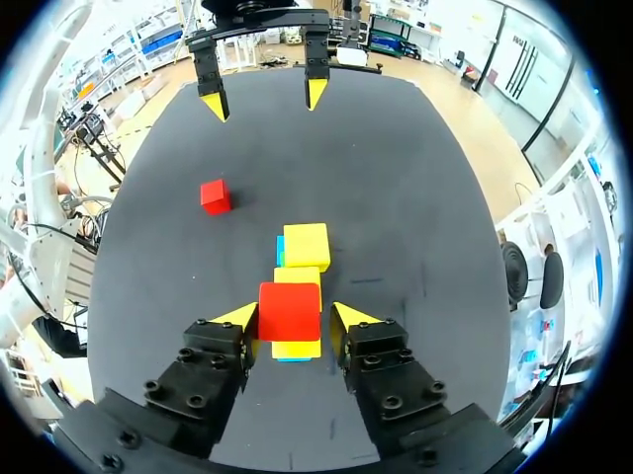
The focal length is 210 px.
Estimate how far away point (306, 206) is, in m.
0.254
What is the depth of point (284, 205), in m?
0.255
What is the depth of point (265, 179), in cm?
27.2
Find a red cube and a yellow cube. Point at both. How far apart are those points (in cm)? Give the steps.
Red cube: pixel (214, 193), depth ≈ 23.0 cm
Yellow cube: pixel (307, 247), depth ≈ 13.9 cm
Difference in the image plane ≈ 12.2 cm
Depth difference = 23.0 - 13.9 = 9.1 cm
Straight-line distance = sqrt(difference in the image plane^2 + depth difference^2) = sqrt(12.2^2 + 9.1^2) = 15.2 cm
